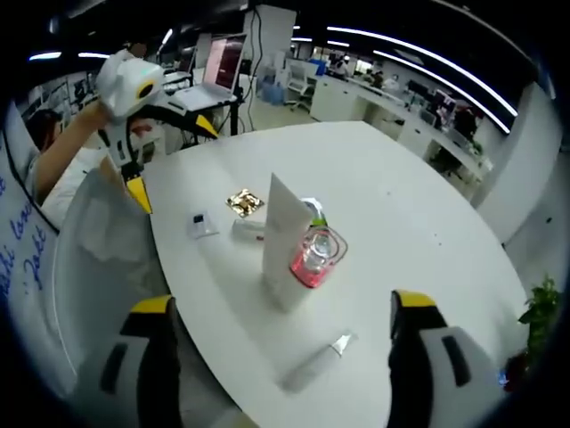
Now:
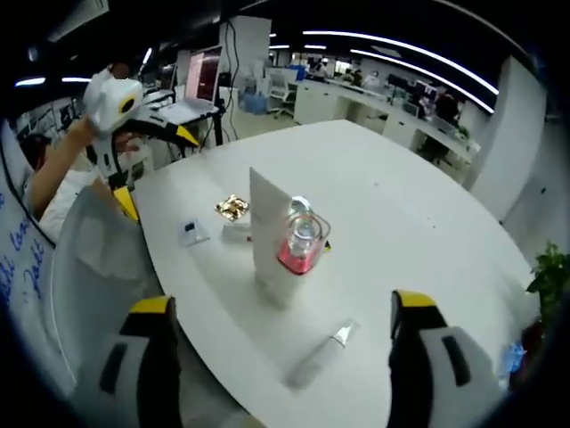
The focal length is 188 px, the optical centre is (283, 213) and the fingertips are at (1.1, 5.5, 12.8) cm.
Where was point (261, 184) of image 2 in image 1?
[281, 191]
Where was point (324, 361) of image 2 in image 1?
[321, 368]
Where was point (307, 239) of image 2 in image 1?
[323, 256]
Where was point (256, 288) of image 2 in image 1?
[261, 289]
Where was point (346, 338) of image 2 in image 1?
[343, 348]
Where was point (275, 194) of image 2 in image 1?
[297, 206]
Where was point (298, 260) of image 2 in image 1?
[310, 274]
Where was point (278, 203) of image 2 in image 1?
[299, 216]
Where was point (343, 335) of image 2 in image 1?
[341, 344]
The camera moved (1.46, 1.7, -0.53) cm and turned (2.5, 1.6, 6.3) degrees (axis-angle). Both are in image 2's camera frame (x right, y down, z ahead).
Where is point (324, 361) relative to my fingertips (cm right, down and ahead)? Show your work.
Same point in image 1: (321, 368)
Lens distortion: too large to triangulate
Estimated depth ~ 17.5 cm
Right of the camera ~ 5.2 cm
Down from the camera ~ 18.4 cm
From the fingertips = (right, down, depth) - fingertips = (5.2, 18.4, 17.5) - (1.1, 5.5, 12.8) = (4.1, 12.9, 4.7) cm
Between the fingers? no
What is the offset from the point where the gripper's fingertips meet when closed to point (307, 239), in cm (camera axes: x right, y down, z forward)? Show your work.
Same point in image 1: (323, 256)
Lens distortion: small
Without the rotation = (323, 256) rotated by (-2.5, -1.6, -6.3) degrees = (323, 260)
Disparity in y = 260 - 239 = 21 px
Pixels from centre = 260 - 213 = 47 px
Depth = (focal length * move down - pixels from centre * move ahead) / disparity = (188 * 1.7 - 47 * (-0.53)) / 21 = (319.6 - (-24.91)) / 21 = 344.51 / 21 = 16.4 cm
Right of the camera = (x - centre x) * depth / focal length = (307 - 283) * 16.4 / 188 = 2.1 cm
Down from the camera = (y - centre y) * depth / focal length = (239 - 213) * 16.4 / 188 = 2.3 cm
From the fingertips = (right, down, depth) - fingertips = (2.1, 2.3, 16.4) - (1.1, 5.5, 12.8) = (1.0, -3.2, 3.6) cm
Between the fingers? no
